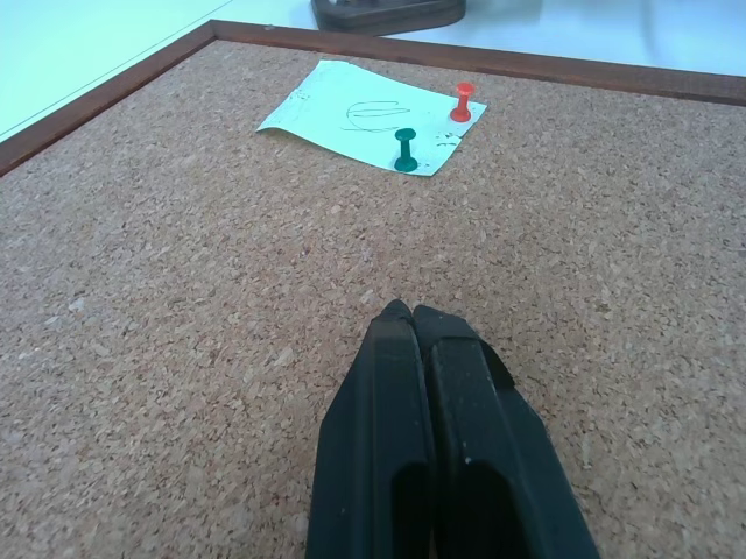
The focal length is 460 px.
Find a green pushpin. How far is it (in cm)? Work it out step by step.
Location: (406, 153)
Edges: (406, 128), (406, 172)
Size in pixels = 172 - 128 = 44 px
Real size ≈ 1.4 cm
Depth = focal length * real size / size in pixels = 460 * 1.4 / 44 = 14.6 cm
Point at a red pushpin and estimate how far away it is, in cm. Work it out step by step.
Location: (463, 103)
Edges: (459, 122), (464, 82)
Size in pixels = sqrt((464 - 459)^2 + (122 - 82)^2) = 40 px
Real size ≈ 1.4 cm
Depth = focal length * real size / size in pixels = 460 * 1.4 / 40 = 16.1 cm
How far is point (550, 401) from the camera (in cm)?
9.5
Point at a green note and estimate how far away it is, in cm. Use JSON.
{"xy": [361, 118], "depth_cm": 17.5}
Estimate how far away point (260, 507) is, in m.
0.09
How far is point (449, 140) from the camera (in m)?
0.16
